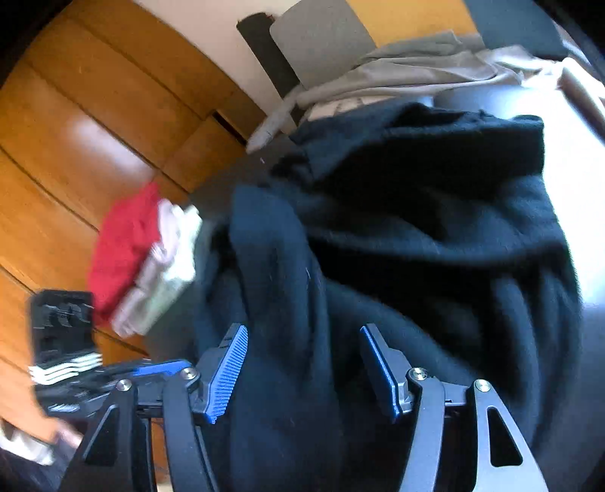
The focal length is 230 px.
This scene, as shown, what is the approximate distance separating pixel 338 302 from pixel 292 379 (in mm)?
60

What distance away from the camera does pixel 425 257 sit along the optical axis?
0.413 feet

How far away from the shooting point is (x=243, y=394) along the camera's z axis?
15.0 cm

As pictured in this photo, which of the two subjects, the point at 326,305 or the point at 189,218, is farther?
the point at 189,218

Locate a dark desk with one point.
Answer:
(590, 340)

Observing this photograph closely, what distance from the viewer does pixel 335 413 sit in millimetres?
116

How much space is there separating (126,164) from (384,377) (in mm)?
1199

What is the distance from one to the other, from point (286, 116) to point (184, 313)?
0.77 meters

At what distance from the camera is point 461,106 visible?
0.19 m

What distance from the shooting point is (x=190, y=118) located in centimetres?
95.2

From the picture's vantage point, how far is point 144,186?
33.50 inches

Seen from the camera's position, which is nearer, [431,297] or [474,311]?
[474,311]

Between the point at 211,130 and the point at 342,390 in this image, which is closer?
the point at 342,390

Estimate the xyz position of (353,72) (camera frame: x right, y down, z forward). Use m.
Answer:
(0.165, -0.616, 0.543)

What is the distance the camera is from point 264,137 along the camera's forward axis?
686 millimetres

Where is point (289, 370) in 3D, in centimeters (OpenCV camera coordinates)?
(-0.9, 7.2, 14.6)

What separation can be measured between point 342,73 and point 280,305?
91.6cm

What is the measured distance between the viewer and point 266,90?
3.713ft
